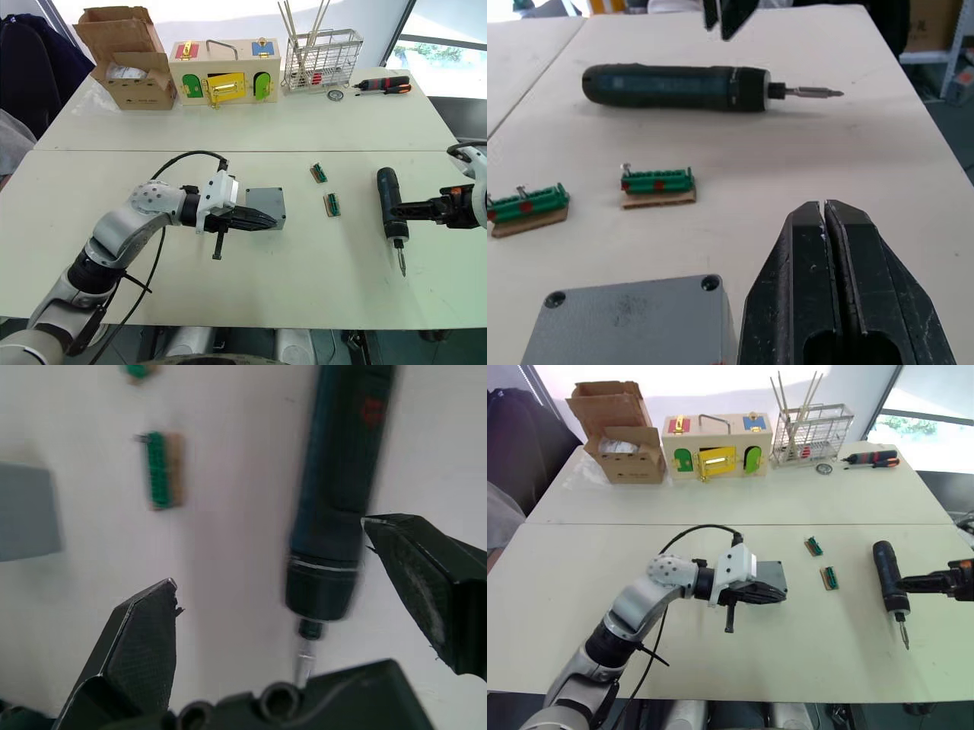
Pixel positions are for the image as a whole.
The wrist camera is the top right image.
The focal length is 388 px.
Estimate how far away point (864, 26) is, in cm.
51.6
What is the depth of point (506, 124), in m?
0.341
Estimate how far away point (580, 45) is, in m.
0.470
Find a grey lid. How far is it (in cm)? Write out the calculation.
Position in the image: (619, 349)
Edges: (527, 346), (726, 346)
Apparent size = 726 - 527 = 199 px
Actual size: about 7.3 cm
Depth = focal length * actual size / apparent size = 388 * 7.3 / 199 = 14.2 cm
